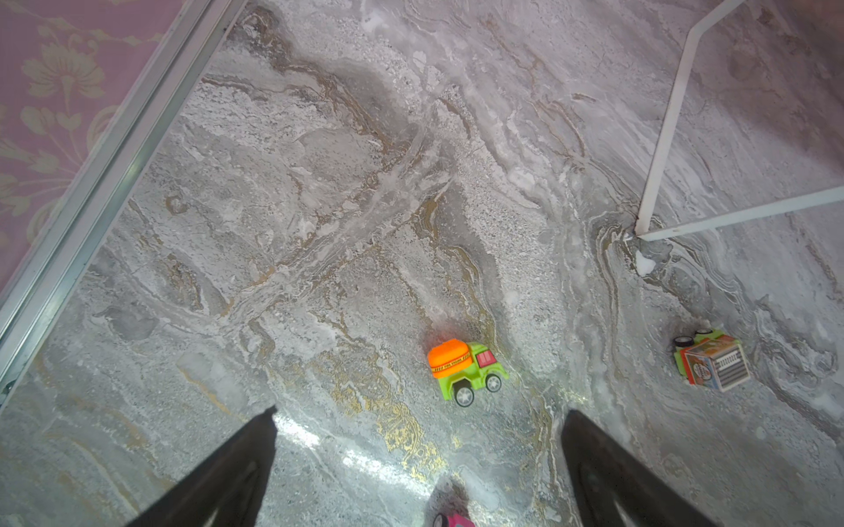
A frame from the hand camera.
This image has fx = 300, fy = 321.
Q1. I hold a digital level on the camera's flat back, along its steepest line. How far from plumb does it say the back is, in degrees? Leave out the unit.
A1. 80

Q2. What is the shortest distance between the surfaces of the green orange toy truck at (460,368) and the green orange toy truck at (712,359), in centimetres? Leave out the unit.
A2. 15.1

